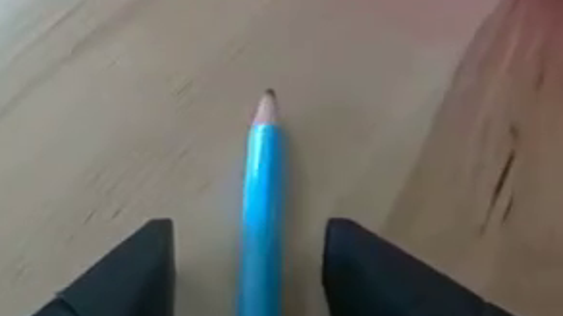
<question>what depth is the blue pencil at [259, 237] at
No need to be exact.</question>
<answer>Somewhere near 10 cm.</answer>
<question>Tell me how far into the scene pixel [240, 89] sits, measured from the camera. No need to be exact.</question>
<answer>Around 12 cm.</answer>
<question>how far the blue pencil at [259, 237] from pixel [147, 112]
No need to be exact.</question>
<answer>Roughly 3 cm in a straight line.</answer>
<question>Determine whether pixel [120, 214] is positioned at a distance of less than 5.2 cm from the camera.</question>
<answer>No</answer>
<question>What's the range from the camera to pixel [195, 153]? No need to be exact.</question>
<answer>Estimated at 12 cm.</answer>
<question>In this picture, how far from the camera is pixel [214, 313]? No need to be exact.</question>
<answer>Approximately 10 cm.</answer>
